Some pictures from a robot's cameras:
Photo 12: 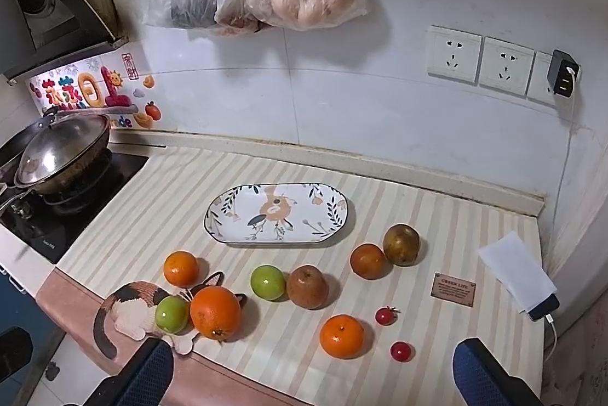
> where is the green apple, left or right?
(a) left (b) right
(a)
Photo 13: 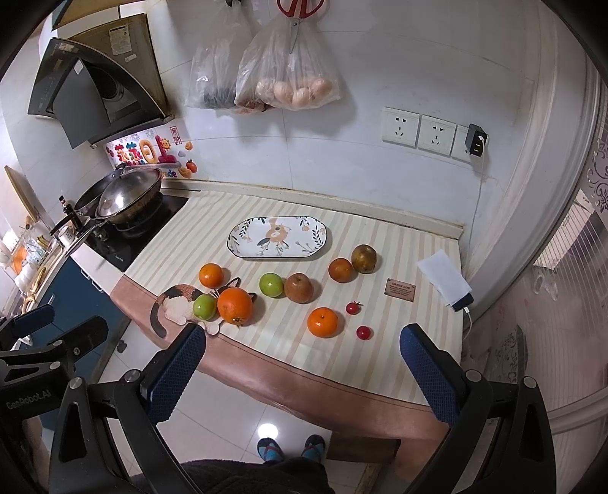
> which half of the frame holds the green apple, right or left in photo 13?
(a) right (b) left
(b)
